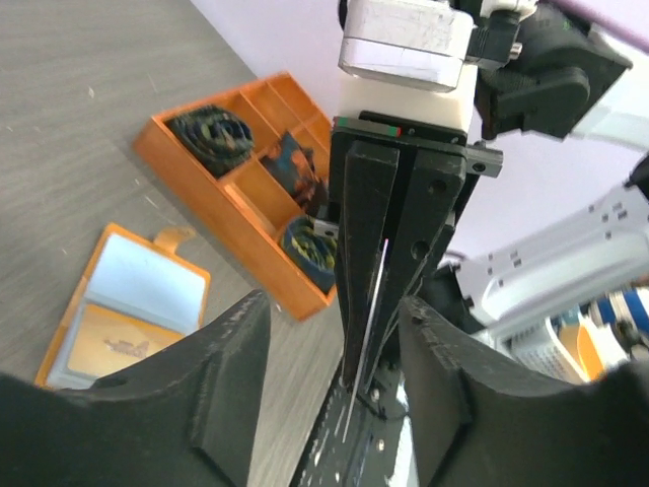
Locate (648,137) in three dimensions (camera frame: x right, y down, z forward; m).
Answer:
(0.228, -0.075, 0.298)

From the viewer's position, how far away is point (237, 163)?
46.5 cm

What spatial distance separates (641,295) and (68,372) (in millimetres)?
1728

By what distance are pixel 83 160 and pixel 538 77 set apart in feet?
1.244

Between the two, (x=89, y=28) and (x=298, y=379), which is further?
(x=89, y=28)

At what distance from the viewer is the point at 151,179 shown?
0.453 m

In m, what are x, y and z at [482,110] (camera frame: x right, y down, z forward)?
(0.097, -0.082, 0.267)

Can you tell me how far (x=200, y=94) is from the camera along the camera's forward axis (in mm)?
596

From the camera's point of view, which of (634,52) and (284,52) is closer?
(634,52)

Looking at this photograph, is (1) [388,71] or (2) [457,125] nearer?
(1) [388,71]

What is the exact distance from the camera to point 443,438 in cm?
8.0

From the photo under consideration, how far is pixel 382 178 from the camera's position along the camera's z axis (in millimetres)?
187

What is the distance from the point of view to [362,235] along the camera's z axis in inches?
8.03

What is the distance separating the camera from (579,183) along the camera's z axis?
698 mm

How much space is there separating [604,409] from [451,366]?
0.140 ft

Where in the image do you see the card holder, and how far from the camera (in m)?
[128,309], 0.347 m

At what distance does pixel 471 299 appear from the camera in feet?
1.537

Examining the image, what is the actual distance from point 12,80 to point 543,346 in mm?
873
